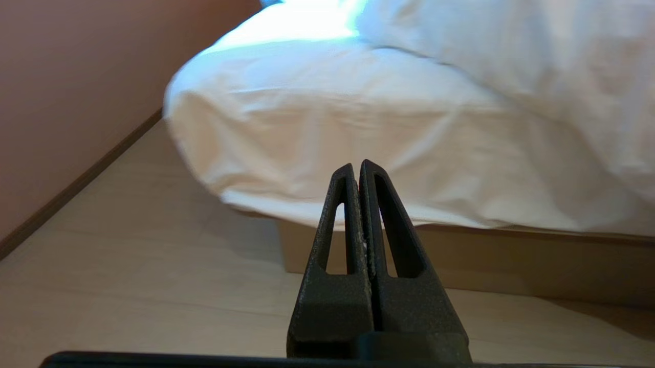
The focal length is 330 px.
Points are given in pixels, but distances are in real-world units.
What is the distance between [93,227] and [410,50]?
1.122 meters

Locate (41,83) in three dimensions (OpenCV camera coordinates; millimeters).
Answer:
(-960, -350, 1109)

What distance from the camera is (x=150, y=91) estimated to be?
1.598m

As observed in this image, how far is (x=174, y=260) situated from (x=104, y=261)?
0.219 m

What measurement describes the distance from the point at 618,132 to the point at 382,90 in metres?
0.316

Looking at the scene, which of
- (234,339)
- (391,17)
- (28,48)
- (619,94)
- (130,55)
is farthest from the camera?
(130,55)

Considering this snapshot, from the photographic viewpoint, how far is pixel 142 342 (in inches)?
31.23

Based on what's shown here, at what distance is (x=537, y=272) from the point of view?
768mm

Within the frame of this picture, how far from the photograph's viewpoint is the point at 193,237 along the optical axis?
1.044 m

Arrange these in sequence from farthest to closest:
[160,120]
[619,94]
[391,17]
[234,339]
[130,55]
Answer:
1. [160,120]
2. [130,55]
3. [234,339]
4. [391,17]
5. [619,94]

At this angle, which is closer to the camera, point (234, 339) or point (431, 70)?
point (431, 70)

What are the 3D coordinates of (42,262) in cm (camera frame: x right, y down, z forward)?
(-86.1, 22.4, 99.9)

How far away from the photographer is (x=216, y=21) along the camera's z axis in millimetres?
2109

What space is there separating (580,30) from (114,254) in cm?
119.4

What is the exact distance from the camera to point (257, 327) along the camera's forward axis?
80.8cm

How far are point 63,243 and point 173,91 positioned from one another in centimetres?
80.4

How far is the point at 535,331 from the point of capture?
2.515ft

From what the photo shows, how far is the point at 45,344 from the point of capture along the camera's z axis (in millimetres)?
801

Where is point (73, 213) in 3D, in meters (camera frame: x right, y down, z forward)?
(-0.889, 0.088, 1.159)

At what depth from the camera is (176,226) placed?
1.083 m

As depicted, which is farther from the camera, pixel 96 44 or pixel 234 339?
pixel 96 44

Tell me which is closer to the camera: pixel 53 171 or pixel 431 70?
pixel 431 70

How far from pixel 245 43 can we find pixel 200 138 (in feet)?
0.702
